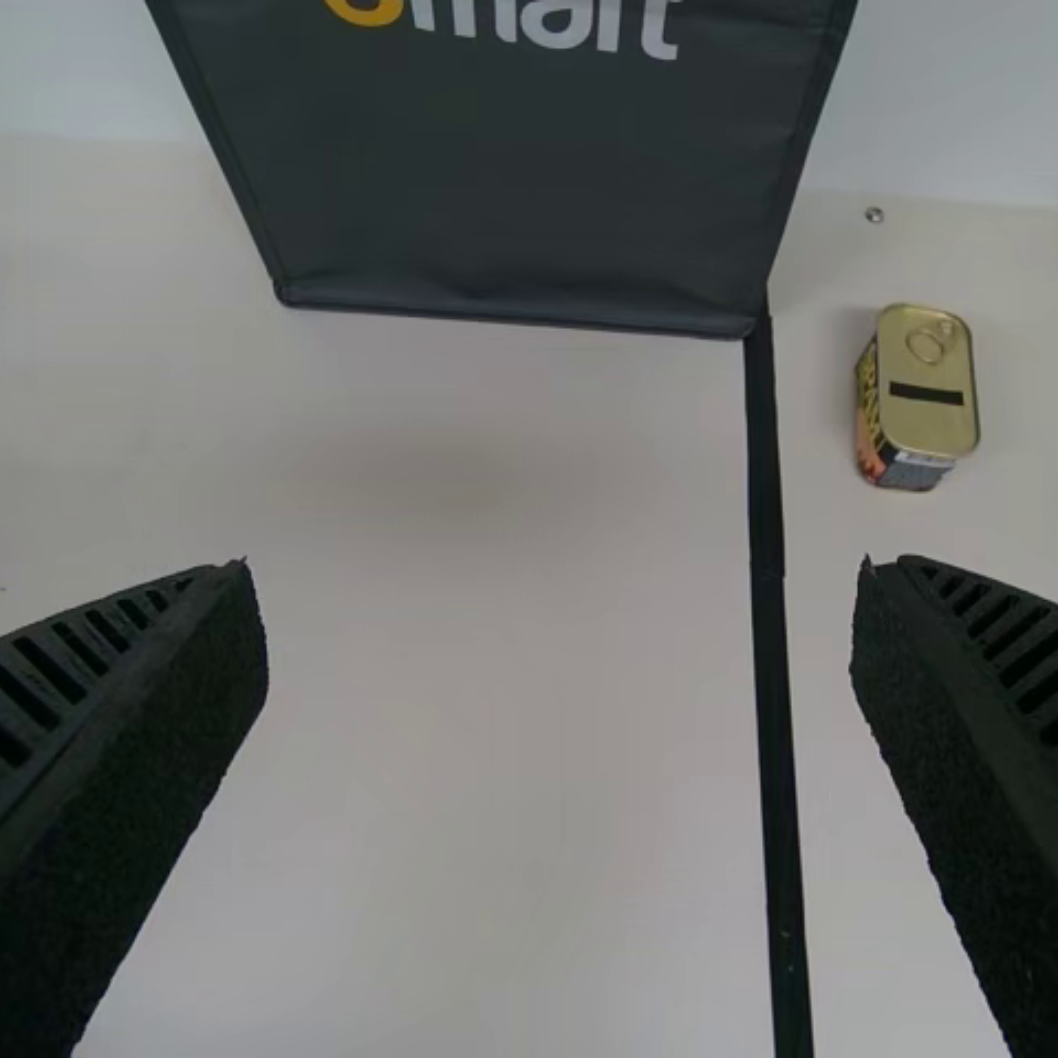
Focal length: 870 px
- the can at (915,386) width, estimated: 6.5 cm
